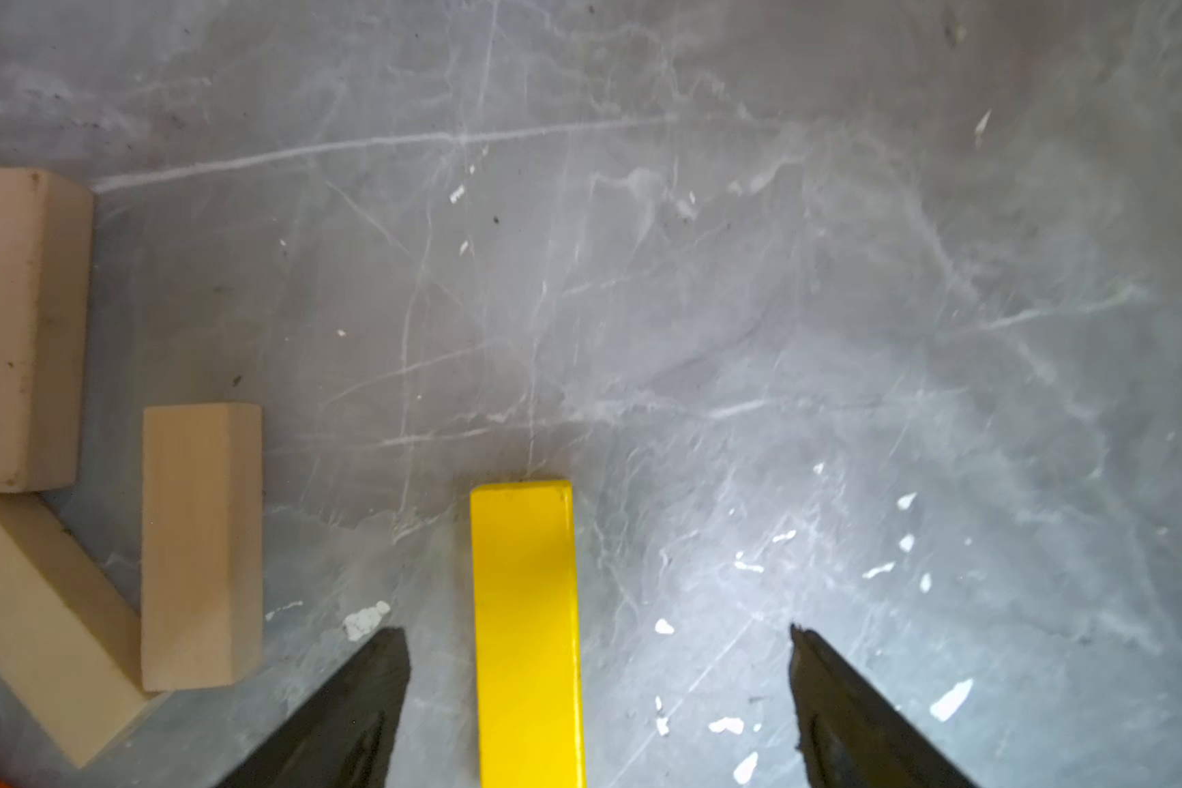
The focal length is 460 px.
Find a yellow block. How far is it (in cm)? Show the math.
Location: (522, 516)
Edges: (477, 653), (578, 649)
Span in the image = sqrt((578 - 477)**2 + (653 - 649)**2) = 101 px
Physical span ~ 2.9 cm
Distance from the camera = focal length * physical span / span in the image = 460 * 2.9 / 101 = 13.2 cm
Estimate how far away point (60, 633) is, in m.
0.128
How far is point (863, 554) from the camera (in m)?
0.150
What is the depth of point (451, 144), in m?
0.155
